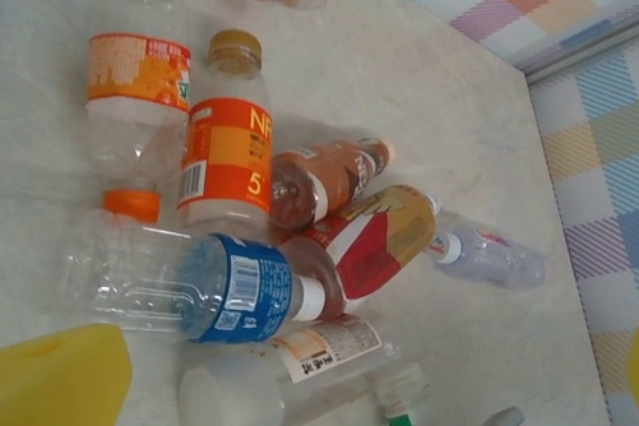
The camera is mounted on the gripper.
**Does moving the orange-label bottle at x=133, y=102 rightward, as the camera sees it, eat into the gap between it and the white-label bottle at x=311, y=357?
Options: no | yes**
yes

**If the wrist camera were rolled a full turn about its viewing axis before the shot, which side of the red-and-gold bottle at x=384, y=234 would the orange-label bottle at x=133, y=102 appear on, right or left?
Options: right | left**
left

**Setting something down next to the blue-label bottle at x=222, y=288 but not between the brown bottle at x=324, y=179 and the blue-label bottle at x=222, y=288, which side of the blue-label bottle at x=222, y=288 should it go, right or left?
Options: left | right**
left

**Moving sideways, through which edge could the blue-label bottle at x=222, y=288 leave the frame after the shorter trip: right or left?
Options: right | left**
left

